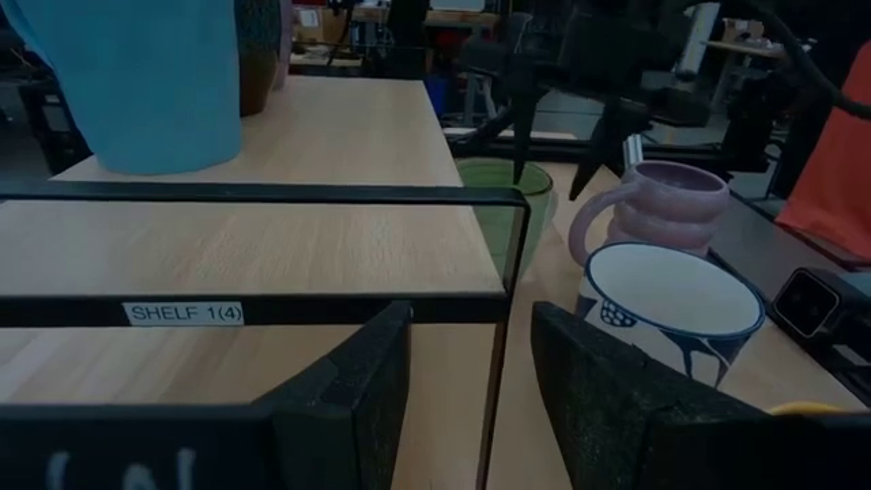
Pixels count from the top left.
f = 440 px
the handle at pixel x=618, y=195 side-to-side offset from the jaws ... right by 0.141m
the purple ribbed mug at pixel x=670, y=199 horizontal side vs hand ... right
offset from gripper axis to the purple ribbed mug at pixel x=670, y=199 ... right by 0.178m, down by 0.029m
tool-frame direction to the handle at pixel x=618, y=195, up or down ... down
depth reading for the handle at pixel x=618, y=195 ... 0.372m
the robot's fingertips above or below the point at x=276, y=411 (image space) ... above
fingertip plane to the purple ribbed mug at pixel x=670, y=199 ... 0.255m
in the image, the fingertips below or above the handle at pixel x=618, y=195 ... below
